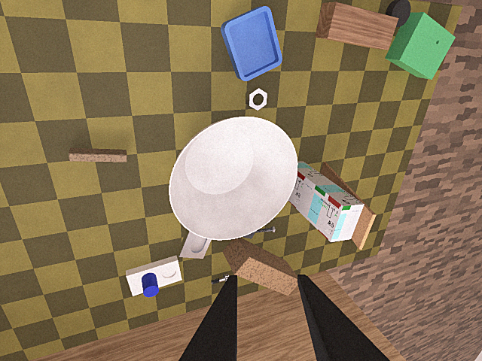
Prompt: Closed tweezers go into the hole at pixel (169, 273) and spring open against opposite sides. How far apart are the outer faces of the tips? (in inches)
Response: 1

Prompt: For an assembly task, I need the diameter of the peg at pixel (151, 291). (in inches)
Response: 1

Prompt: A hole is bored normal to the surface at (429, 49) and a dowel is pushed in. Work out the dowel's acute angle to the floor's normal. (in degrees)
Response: 0

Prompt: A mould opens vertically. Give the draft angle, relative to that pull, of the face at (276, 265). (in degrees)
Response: 0

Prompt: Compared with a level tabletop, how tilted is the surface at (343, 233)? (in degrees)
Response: 0

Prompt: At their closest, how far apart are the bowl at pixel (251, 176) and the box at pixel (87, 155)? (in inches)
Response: 2

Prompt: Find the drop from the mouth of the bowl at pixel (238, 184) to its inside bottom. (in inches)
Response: 3

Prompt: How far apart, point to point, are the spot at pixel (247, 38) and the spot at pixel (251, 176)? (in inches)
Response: 8

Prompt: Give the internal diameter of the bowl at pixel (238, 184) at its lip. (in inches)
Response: 7

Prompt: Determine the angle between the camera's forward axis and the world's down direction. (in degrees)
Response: 36

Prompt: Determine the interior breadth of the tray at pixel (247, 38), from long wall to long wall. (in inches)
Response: 2

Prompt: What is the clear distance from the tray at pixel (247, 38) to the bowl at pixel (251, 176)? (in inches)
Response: 2

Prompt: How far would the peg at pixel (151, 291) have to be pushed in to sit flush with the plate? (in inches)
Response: 1

